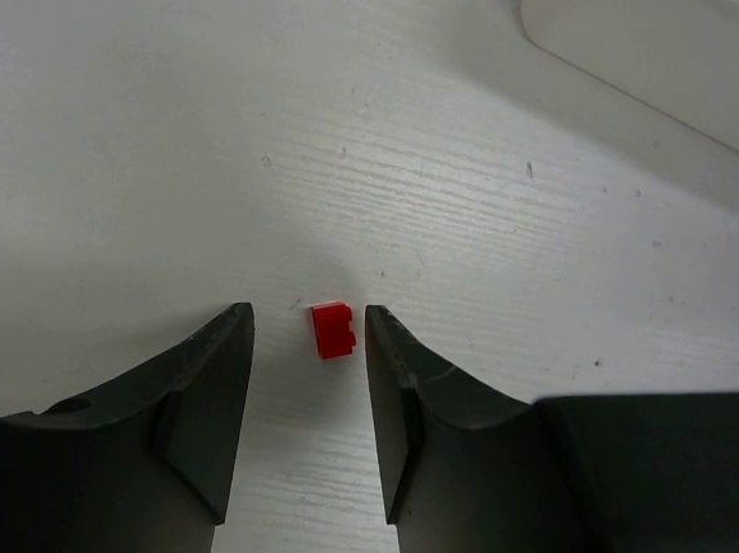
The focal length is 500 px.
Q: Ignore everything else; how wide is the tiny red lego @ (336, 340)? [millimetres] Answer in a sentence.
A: The real-world width of the tiny red lego @ (336, 340) is close to 10 mm.
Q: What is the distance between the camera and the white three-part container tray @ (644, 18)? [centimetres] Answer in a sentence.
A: The white three-part container tray @ (644, 18) sits 13.3 cm from the camera.
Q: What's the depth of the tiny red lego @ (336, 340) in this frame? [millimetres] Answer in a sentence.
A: Along the camera's viewing axis, the tiny red lego @ (336, 340) is 155 mm out.
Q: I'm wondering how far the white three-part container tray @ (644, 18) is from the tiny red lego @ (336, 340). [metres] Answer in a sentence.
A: The segment joining the tiny red lego @ (336, 340) and the white three-part container tray @ (644, 18) has a length of 0.125 m.
